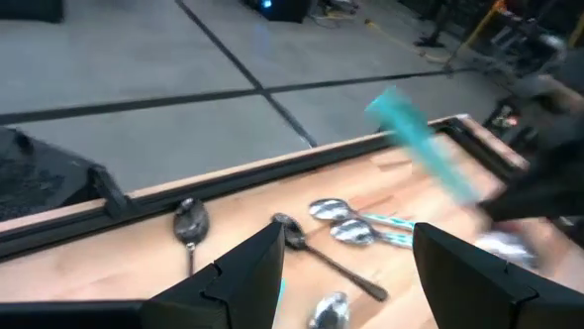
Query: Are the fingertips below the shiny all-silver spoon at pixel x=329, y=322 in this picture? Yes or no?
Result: No.
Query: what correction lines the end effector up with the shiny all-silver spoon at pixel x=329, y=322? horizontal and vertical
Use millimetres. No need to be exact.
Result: left: 1, down: 198
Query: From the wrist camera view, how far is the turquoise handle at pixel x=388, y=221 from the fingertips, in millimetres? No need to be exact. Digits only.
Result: 390
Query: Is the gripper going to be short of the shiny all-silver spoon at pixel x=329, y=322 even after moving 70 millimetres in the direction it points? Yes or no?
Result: Yes.
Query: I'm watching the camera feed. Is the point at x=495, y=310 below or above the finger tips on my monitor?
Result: Below.
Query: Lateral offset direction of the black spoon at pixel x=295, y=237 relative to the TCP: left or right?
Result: left
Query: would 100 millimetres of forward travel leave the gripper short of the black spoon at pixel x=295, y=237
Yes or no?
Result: Yes.
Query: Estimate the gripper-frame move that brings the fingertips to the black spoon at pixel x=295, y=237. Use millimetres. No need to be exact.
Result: left: 41, down: 144, forward: 251
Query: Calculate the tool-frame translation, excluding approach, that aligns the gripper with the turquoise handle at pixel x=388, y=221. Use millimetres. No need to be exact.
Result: right: 92, down: 167
